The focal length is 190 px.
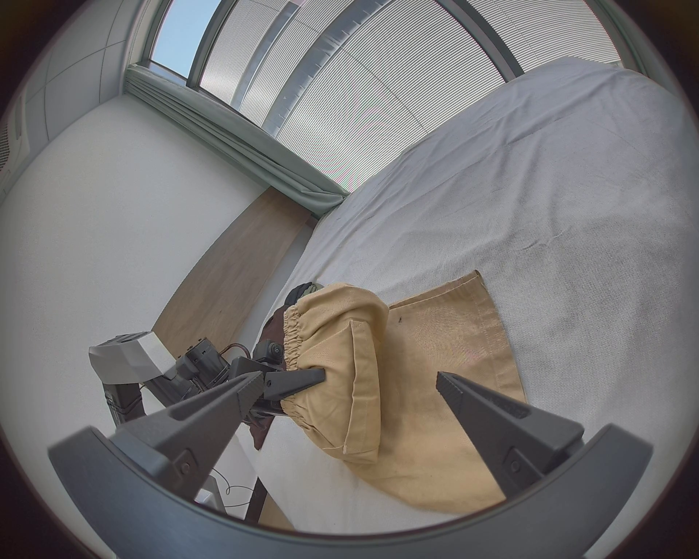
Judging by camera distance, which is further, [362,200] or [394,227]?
[362,200]

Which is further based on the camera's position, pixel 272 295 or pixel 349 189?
pixel 349 189

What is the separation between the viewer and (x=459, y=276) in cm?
24.8

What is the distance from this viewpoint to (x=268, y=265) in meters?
1.11

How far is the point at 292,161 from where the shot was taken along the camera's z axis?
1.11 m

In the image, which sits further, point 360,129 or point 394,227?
point 360,129

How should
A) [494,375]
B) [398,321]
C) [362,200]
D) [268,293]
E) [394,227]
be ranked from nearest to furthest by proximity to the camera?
[494,375]
[398,321]
[394,227]
[362,200]
[268,293]

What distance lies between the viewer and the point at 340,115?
0.91m

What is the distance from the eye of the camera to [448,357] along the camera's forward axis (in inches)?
7.89

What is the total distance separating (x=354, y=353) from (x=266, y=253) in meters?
1.12

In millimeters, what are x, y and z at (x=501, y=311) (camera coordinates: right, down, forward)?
(175, 35, 178)

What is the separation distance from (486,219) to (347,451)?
0.36m

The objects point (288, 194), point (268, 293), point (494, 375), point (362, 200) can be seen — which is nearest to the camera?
point (494, 375)

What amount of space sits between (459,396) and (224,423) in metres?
0.10

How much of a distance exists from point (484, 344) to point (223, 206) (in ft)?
4.68

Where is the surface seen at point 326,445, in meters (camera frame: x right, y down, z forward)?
(-0.021, 0.152, 0.138)

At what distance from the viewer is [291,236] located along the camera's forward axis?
127.7 centimetres

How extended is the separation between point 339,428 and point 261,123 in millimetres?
1619

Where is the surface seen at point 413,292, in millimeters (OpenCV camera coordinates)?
(108, 21, 304)

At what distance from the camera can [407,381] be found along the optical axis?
0.22m

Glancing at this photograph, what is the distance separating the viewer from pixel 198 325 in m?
0.76

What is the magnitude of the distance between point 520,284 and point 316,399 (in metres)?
0.25

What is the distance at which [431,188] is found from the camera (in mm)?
447
